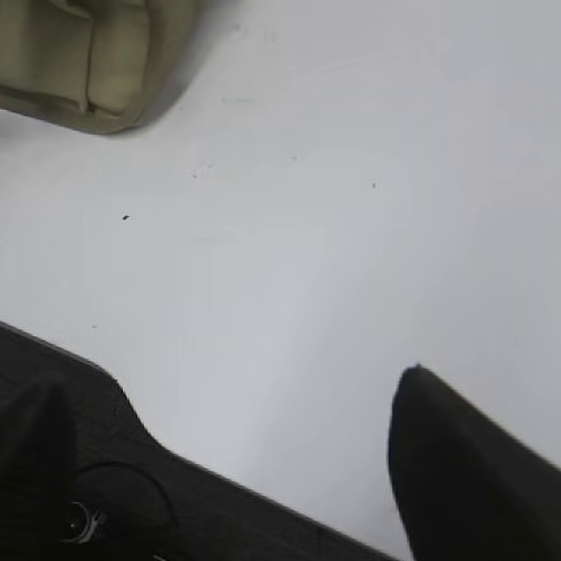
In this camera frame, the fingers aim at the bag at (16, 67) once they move up.
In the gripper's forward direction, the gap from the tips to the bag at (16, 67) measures 28.5 cm.
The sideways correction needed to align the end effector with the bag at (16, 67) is 11.6 cm to the left.
